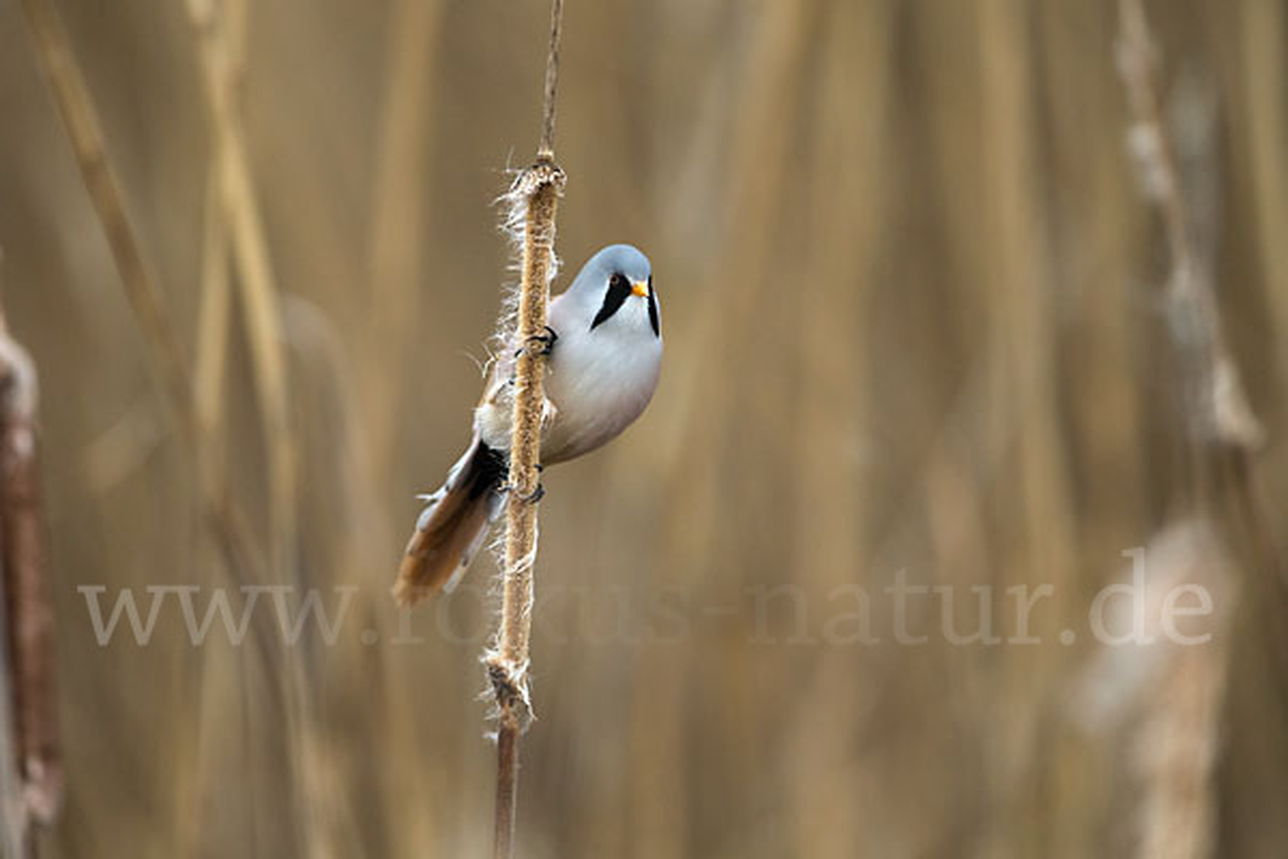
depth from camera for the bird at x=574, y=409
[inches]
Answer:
24.5 in.
